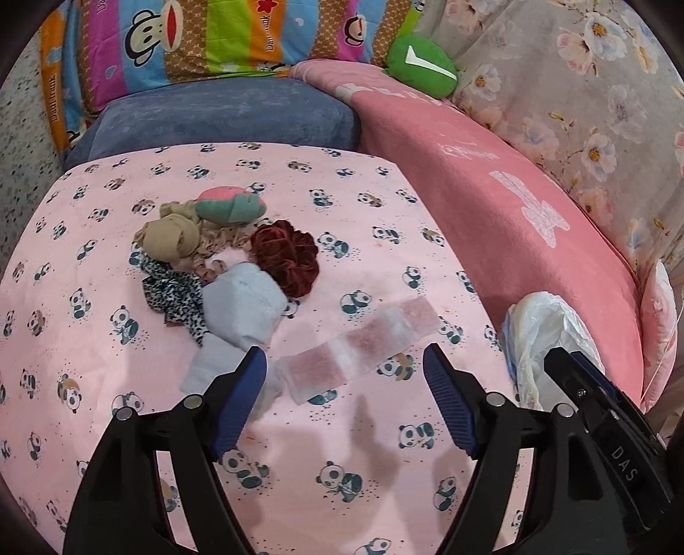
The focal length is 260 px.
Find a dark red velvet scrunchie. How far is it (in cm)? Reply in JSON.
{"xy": [284, 255], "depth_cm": 20.5}
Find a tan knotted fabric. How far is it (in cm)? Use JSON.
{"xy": [170, 237], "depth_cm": 16.8}
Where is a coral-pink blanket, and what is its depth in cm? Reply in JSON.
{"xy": [491, 205], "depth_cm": 43.0}
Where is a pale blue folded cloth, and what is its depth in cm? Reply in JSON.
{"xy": [243, 305], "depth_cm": 17.3}
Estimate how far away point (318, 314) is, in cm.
23.3
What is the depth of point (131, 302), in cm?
18.2
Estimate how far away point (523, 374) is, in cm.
22.8
